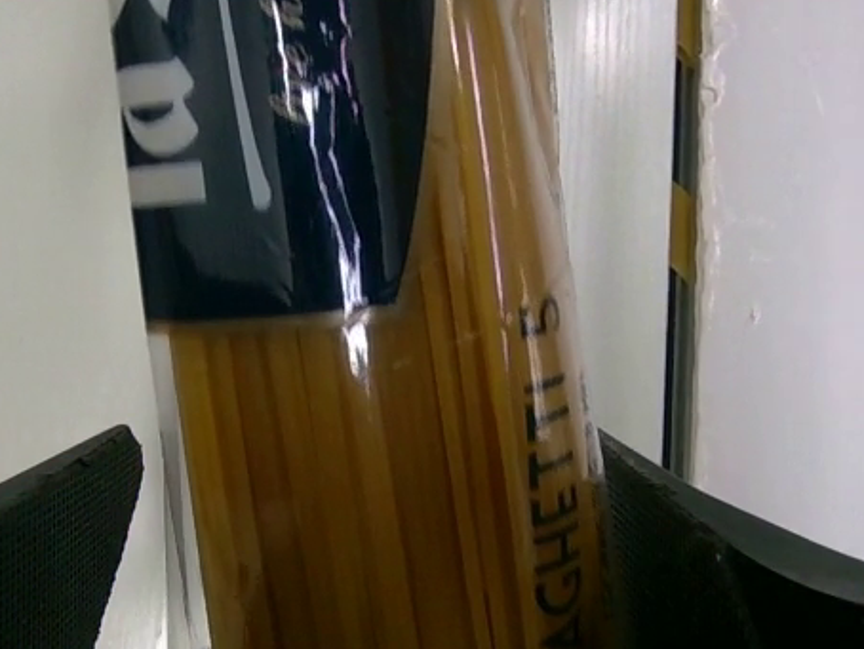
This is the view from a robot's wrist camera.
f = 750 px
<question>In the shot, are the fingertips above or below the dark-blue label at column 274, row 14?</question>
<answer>Below</answer>
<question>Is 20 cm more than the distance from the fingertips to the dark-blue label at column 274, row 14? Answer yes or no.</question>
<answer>Yes</answer>
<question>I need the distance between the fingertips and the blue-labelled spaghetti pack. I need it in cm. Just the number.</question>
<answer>6.2</answer>
